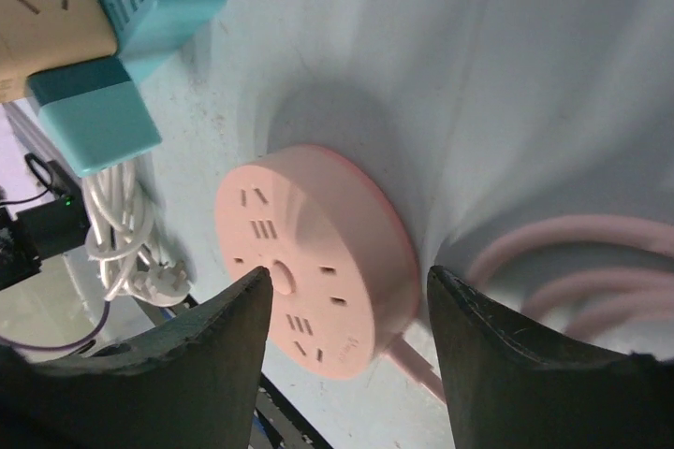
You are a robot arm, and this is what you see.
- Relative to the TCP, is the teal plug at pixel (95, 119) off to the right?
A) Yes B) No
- B)
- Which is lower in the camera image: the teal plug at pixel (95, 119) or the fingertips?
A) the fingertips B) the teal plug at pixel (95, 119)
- A)
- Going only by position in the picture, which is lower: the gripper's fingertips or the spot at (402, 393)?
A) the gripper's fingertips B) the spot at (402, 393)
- B)
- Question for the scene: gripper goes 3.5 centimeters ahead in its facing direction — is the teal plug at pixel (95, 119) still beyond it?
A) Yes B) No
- A)
